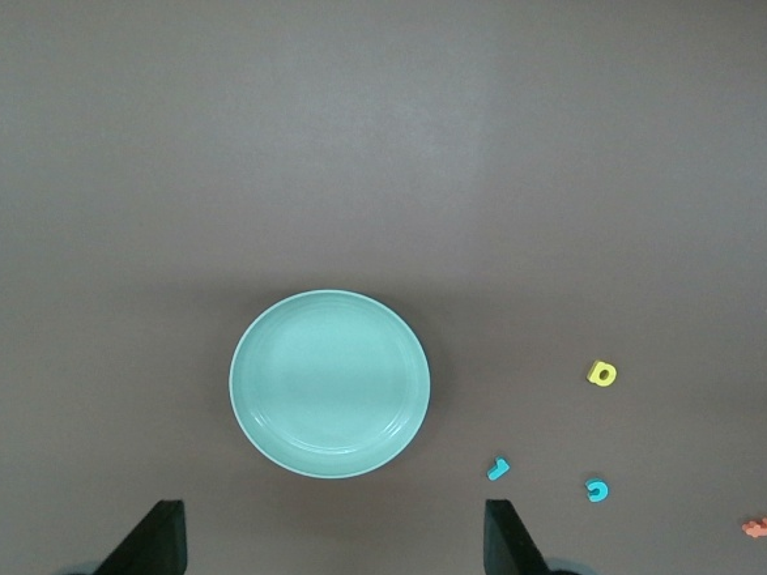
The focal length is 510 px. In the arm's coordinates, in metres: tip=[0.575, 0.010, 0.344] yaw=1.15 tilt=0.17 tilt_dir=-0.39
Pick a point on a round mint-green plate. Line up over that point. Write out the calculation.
Round mint-green plate: pixel (331, 384)
Going straight down, the gripper lands at: (355, 296)
Offset right in the image ≈ -0.028 m
Offset up in the image ≈ -0.096 m
Image right, in the arm's axes = (cos(yaw), sin(yaw)) = (cos(1.15), sin(1.15)) = (0.408, 0.913)
Image up, in the arm's axes = (-sin(yaw), cos(yaw)) = (-0.913, 0.408)
Move = offset right × image right + offset up × image up = -0.028 × (0.408, 0.913) + (-0.096) × (-0.913, 0.408) = (0.076, -0.065) m
Target = tip + move = (0.575, 0.010) + (0.076, -0.065) = (0.651, -0.055) m
Distance to move = √(0.076² + (-0.065)²) = 0.100 m
Lined up before the move (within 0.02 m)? 0.100 ≥ 0.02, so no
